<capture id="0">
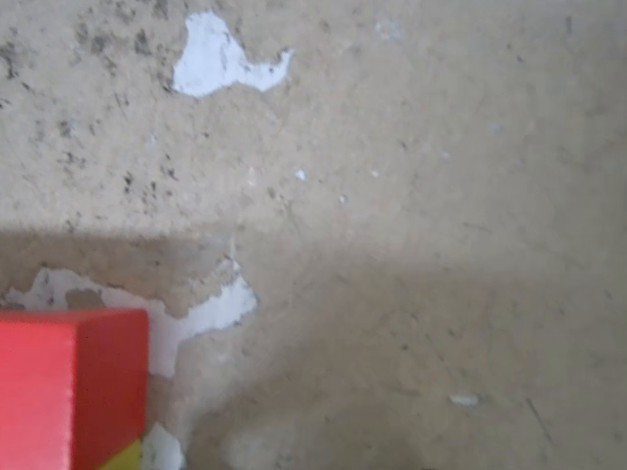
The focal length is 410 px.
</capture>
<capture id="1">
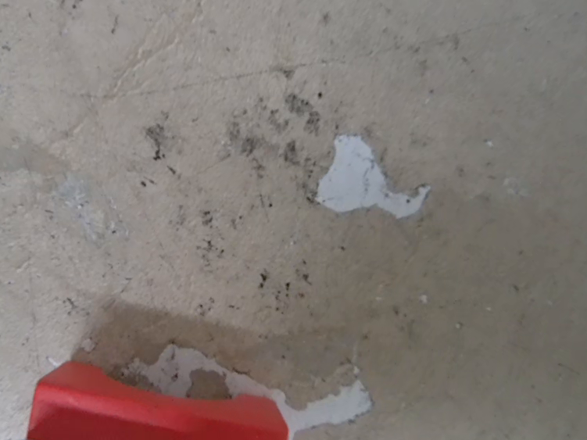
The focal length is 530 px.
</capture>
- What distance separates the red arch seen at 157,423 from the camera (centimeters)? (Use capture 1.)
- Looks like 11.5 cm.
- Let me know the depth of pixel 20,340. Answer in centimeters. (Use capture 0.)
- That's 7.5 cm.
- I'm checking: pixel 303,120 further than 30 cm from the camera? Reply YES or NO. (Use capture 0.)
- NO
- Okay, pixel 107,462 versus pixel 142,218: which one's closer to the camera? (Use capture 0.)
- Pixel 107,462 sits closer.
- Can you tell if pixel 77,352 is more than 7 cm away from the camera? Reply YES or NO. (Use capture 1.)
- YES
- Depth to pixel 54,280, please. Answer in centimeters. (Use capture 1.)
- Roughly 14.2 cm from the viewpoint.
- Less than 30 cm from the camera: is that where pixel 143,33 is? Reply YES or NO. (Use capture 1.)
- YES
